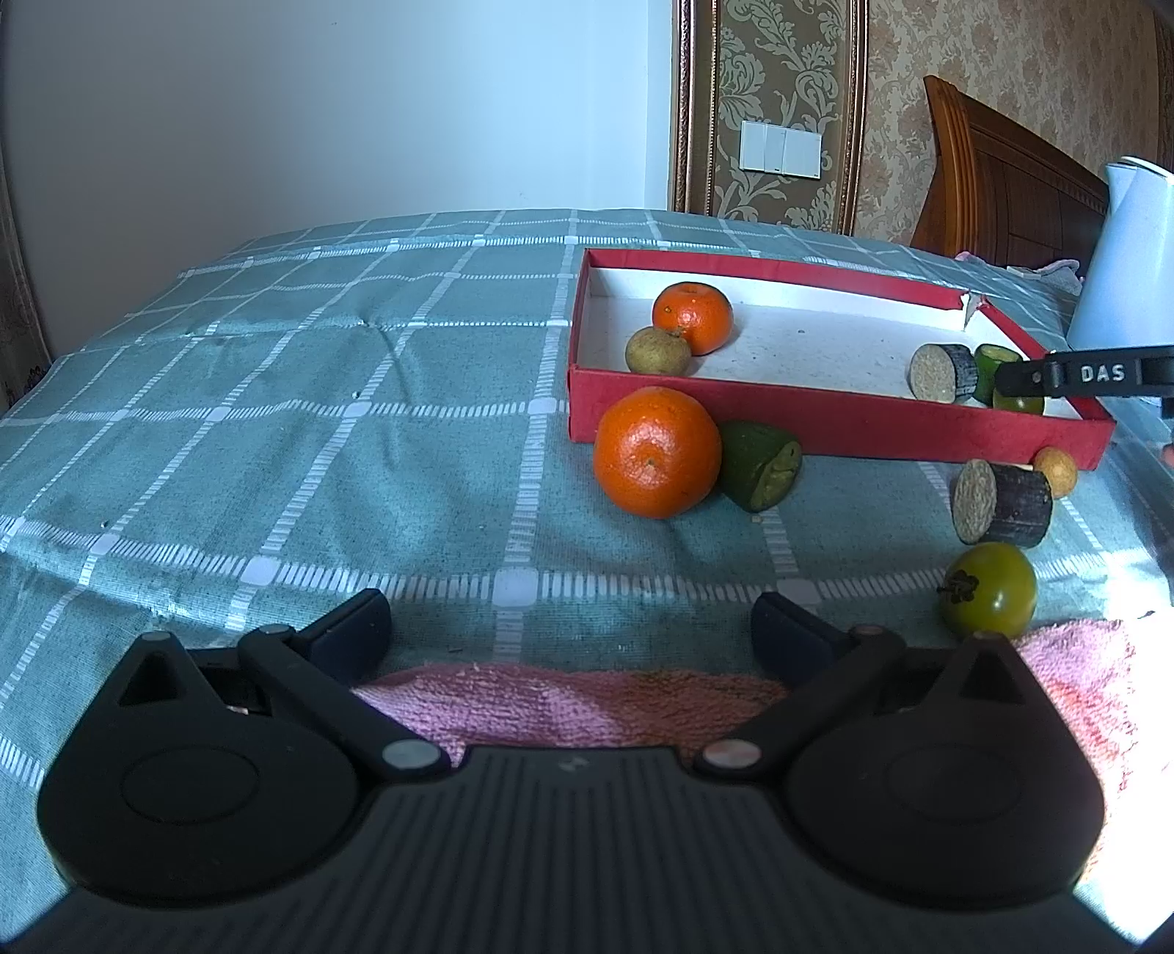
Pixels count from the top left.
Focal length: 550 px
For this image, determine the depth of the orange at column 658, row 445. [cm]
Around 17.0cm
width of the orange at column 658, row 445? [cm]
Around 4.2cm
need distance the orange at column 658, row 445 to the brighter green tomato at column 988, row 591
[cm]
Around 11.5cm
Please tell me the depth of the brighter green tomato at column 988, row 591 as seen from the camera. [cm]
Around 12.3cm
